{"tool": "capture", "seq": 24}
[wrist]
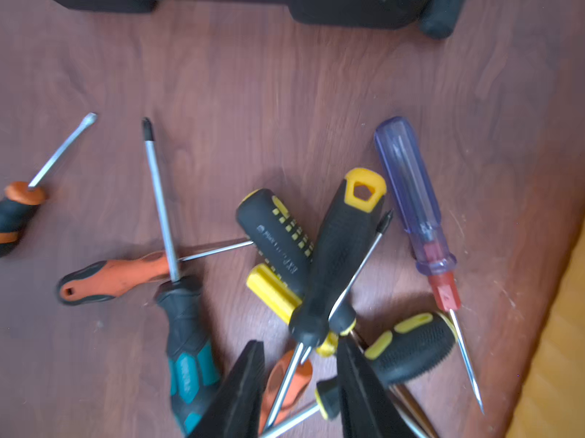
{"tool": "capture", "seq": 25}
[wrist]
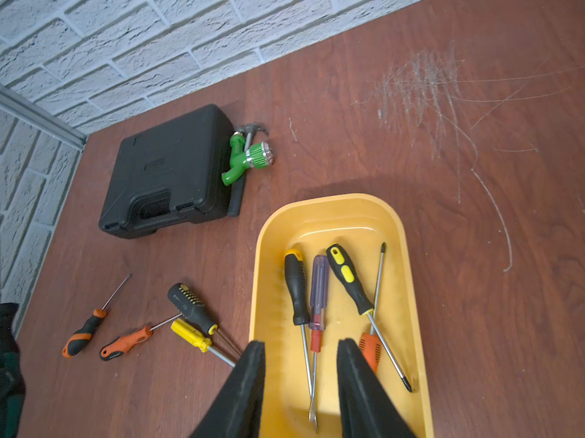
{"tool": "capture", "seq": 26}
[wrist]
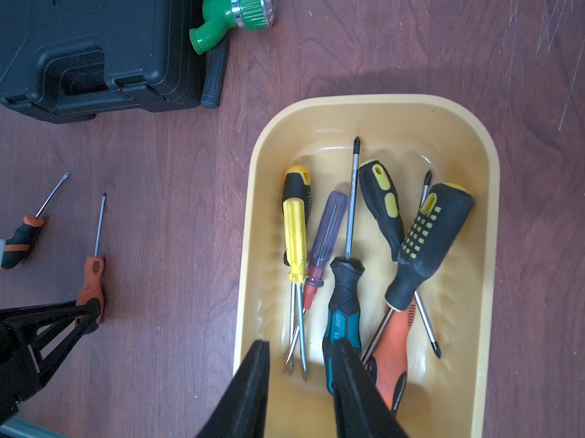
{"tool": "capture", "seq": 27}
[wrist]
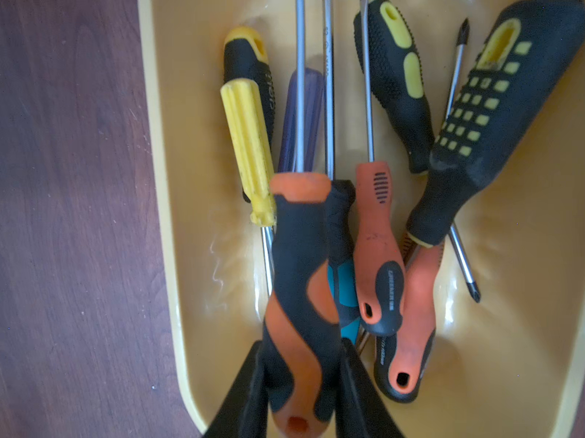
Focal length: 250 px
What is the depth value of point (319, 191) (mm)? 77 mm
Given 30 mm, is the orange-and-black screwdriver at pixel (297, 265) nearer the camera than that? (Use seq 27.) nope
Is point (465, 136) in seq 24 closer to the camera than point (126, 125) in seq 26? yep
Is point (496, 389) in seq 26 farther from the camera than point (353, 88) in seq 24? yep
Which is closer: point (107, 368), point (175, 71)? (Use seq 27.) point (175, 71)
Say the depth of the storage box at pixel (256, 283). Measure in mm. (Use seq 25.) 281 mm
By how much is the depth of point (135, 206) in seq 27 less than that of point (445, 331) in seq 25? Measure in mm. 70 mm
